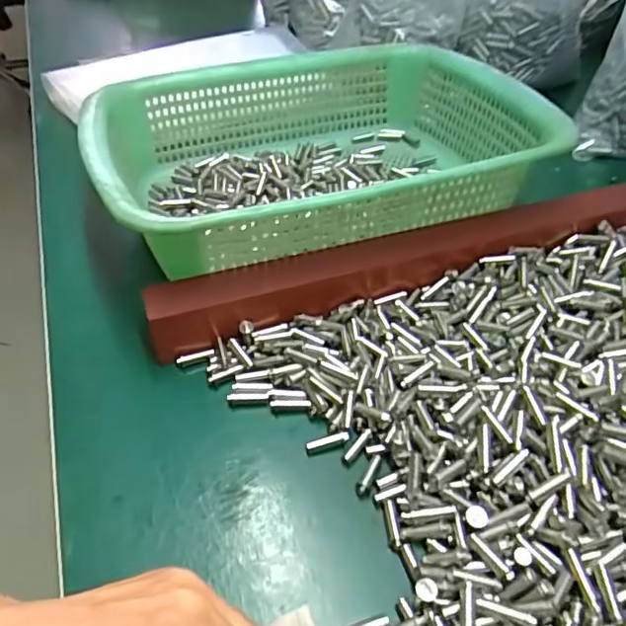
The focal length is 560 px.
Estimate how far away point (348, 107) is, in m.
0.359
